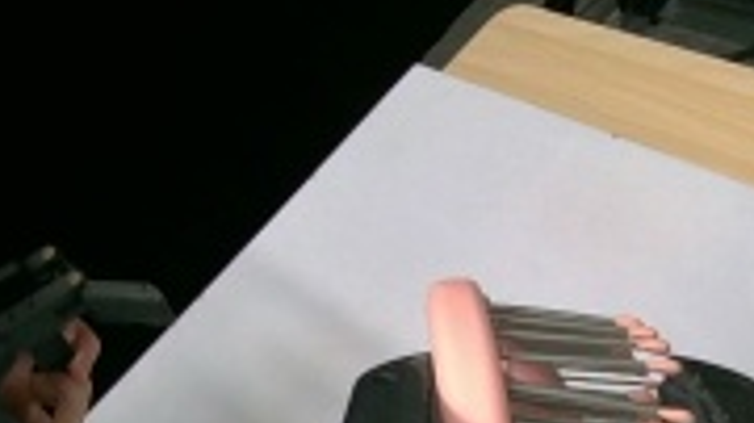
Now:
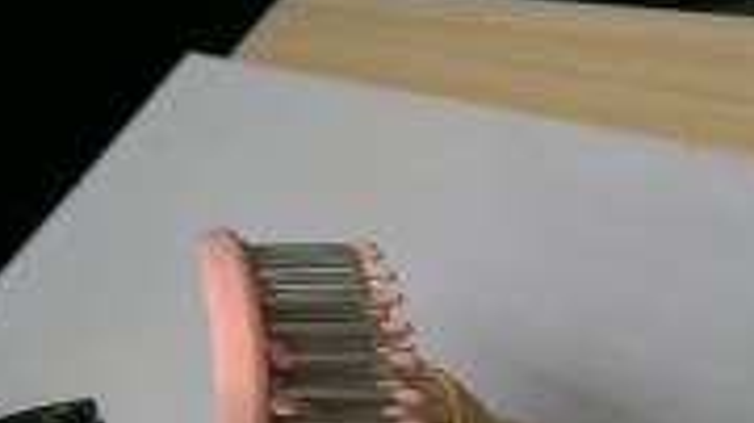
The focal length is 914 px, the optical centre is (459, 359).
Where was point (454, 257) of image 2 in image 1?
[691, 310]
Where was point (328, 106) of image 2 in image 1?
[562, 145]
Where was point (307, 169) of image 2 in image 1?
[546, 203]
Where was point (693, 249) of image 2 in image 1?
out of view
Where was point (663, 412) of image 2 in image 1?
out of view
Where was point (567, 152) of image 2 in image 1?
out of view
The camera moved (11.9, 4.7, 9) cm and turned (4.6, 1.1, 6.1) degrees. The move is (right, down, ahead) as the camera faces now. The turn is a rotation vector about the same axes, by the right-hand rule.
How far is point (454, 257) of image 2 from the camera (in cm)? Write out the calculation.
Match in image 1: (691, 310)
Lens distortion: small
With the camera's turn undone = (691, 310) rotated by (-4.6, -1.1, -6.1) degrees = (669, 360)
Shift in x = 669 - 454 = 215 px
Pixels from centre = 669 - 459 = 210 px
Depth = (focal length * move right - pixels from centre * move ahead) / shift = (914 * 11.9 - 210 * 9) / 215 = (10876.6 - 1890) / 215 = 8986.6 / 215 = 41.8 cm
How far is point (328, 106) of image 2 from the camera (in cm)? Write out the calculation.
Match in image 1: (562, 145)
Lens distortion: small
With the camera's turn undone = (562, 145) rotated by (-4.6, -1.1, -6.1) degrees = (524, 213)
Shift in x = 524 - 328 = 196 px
Pixels from centre = 524 - 459 = 65 px
Depth = (focal length * move right - pixels from centre * move ahead) / shift = (914 * 11.9 - 65 * 9) / 196 = (10876.6 - 585) / 196 = 10291.6 / 196 = 52.5 cm
